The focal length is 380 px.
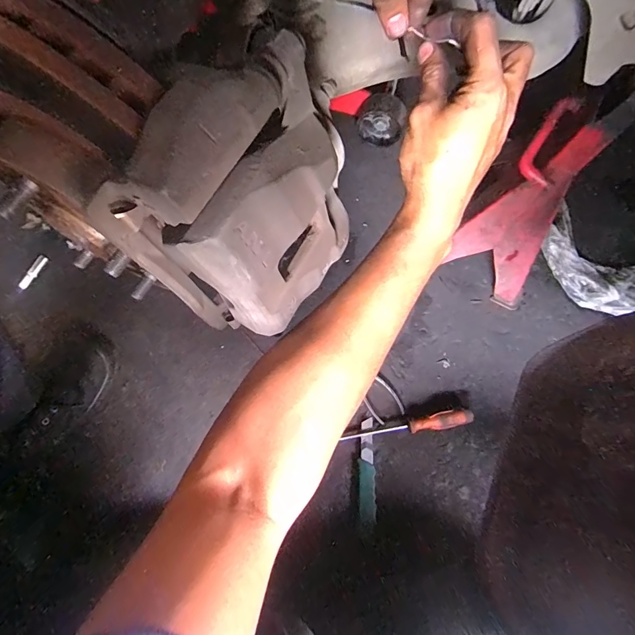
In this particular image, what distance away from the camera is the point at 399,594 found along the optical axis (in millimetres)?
480

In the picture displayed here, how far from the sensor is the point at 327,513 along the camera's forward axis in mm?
590

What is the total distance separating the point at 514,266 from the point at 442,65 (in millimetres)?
424

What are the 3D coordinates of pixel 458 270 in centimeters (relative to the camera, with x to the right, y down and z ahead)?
(26.5, -8.9, 70.7)

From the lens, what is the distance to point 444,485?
2.013 feet

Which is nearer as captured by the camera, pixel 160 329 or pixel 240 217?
pixel 240 217

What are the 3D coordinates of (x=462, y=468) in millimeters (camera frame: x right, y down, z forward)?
(237, 248, 619)

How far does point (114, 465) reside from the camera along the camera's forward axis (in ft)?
1.919

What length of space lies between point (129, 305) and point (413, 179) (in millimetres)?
556

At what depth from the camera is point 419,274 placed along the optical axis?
0.927 ft

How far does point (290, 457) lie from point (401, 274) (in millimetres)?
151

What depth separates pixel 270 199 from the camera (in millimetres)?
204

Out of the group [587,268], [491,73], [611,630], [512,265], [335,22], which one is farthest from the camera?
[587,268]

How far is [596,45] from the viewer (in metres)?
0.342

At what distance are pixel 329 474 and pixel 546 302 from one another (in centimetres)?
50.1

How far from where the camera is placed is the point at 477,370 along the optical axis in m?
0.664

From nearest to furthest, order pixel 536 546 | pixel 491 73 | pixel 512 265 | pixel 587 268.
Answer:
pixel 491 73 → pixel 536 546 → pixel 512 265 → pixel 587 268

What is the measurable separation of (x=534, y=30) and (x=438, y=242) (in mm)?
294

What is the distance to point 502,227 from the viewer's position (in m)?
0.593

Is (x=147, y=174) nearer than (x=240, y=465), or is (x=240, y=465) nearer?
(x=147, y=174)

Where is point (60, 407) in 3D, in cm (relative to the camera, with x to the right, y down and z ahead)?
(-37.4, 13.1, 55.1)

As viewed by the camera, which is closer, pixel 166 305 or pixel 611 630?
pixel 611 630

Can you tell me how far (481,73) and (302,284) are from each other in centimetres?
18.9
